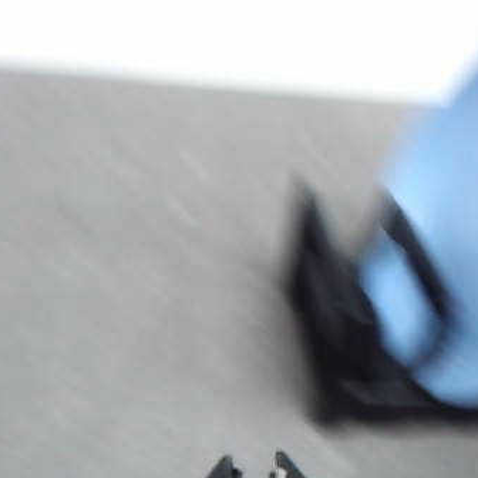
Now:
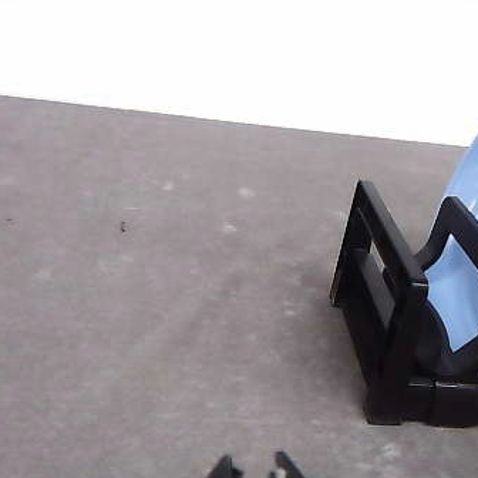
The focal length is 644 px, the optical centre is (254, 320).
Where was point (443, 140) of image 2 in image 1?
[391, 95]
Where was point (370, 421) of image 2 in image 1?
[316, 427]
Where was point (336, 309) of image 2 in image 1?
[285, 303]
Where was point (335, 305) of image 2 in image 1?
[283, 299]
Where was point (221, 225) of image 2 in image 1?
[170, 210]
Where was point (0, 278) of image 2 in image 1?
out of view
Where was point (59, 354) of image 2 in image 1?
[15, 374]
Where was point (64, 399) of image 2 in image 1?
[24, 423]
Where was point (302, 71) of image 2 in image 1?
[248, 27]
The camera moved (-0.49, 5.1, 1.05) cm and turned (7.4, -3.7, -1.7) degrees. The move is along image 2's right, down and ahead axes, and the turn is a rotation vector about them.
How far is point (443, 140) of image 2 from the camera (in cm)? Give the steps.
In image 1: (391, 95)
Lens distortion: small
Corrected for the turn = (391, 95) rotated by (-7.4, 3.7, 1.7) degrees = (435, 187)
Shift in y = 187 − 140 = 47 px
Pixels from centre = 187 − 320 = -133 px
Depth = (focal length × move down − pixels from centre × move ahead) ÷ shift = (644 × 5.1 − (-133) × 1.05) ÷ 47 = (3284.4 − (-139.65)) ÷ 47 = 3424.05 ÷ 47 = 72.9 cm
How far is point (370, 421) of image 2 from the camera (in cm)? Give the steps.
In image 1: (316, 427)
Lens distortion: small
Corrected for the turn = (316, 427) rotated by (-7.4, 3.7, 1.7) degrees = (356, 519)
Shift in y = 519 − 421 = 98 px
Pixels from centre = 519 − 320 = 199 px
Depth = (focal length × move down − pixels from centre × move ahead) ÷ shift = (644 × 5.1 − 199 × 1.05) ÷ 98 = (3284.4 − 208.95) ÷ 98 = 3075.45 ÷ 98 = 31.4 cm
